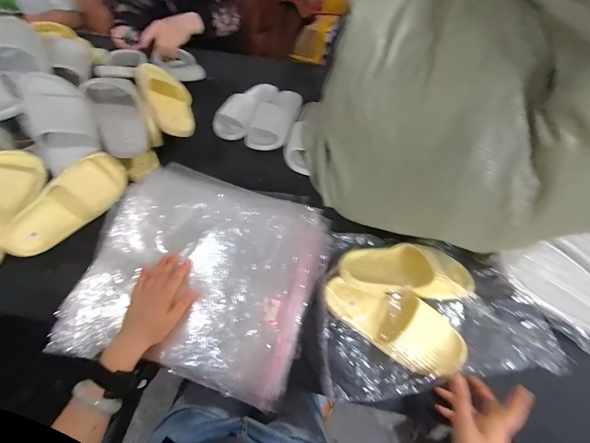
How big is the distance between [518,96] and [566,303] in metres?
0.407

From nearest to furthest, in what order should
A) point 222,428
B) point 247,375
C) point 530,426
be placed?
point 247,375 → point 222,428 → point 530,426

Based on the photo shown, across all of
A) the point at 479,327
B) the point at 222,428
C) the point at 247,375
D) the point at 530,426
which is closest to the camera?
the point at 247,375

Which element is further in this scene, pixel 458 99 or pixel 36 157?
pixel 36 157

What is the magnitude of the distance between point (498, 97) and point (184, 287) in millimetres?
540

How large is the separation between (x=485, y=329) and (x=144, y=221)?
628mm

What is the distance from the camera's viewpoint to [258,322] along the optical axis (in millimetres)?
406

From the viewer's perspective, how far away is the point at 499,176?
34.2 centimetres

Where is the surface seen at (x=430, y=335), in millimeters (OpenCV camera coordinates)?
(216, 181, 407)

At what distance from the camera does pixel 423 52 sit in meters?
0.373

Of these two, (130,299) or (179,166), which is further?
(179,166)

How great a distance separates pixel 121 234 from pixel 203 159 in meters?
0.259

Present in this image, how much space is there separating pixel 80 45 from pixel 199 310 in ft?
2.900

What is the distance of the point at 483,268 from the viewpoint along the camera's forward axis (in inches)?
18.72

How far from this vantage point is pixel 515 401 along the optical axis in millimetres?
360

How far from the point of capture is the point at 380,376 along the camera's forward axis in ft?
1.295

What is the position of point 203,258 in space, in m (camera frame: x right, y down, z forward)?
(-0.174, 0.070, 0.485)

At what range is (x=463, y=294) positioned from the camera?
0.450 m

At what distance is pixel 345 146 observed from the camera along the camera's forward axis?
48.0 centimetres

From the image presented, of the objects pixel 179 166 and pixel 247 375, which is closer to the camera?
pixel 247 375

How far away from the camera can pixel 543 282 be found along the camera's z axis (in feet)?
1.538

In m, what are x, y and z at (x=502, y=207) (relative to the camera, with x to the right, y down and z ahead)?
(0.287, -0.019, 0.353)

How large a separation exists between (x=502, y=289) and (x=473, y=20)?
419 millimetres
